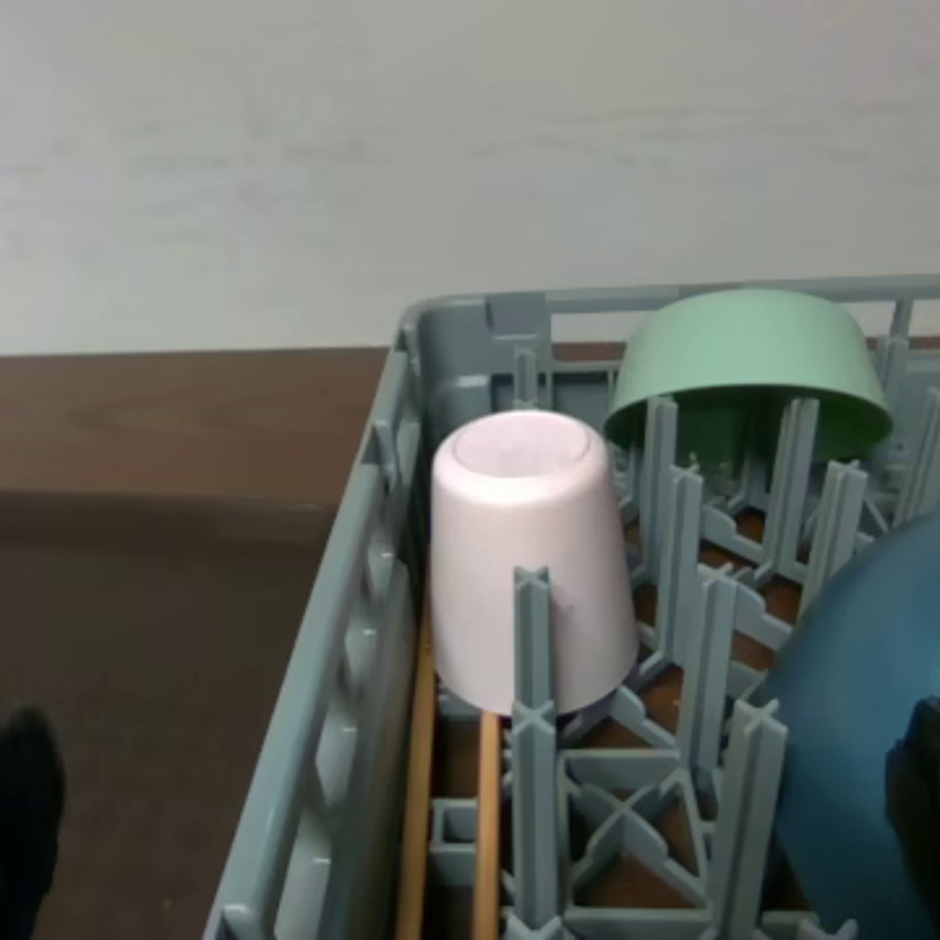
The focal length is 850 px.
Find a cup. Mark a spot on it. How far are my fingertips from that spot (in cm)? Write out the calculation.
Where the fingertips would meet: at (460, 777), depth ≈ 9.5 cm
Cup: at (526, 510), depth ≈ 25.3 cm
Ahead = object depth - fingertip depth = 25.3 - 9.5 = 15.8 cm
Right of the fingertips ≈ 1.9 cm
Down from the fingertips ≈ -2.2 cm
Straight-line distance = √(ahead² + right² + down²) = √(15.8² + 1.9² + (-2.2)²) = 16.1 cm
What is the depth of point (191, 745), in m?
0.313
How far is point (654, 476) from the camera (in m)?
0.342
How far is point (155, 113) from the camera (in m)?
0.563
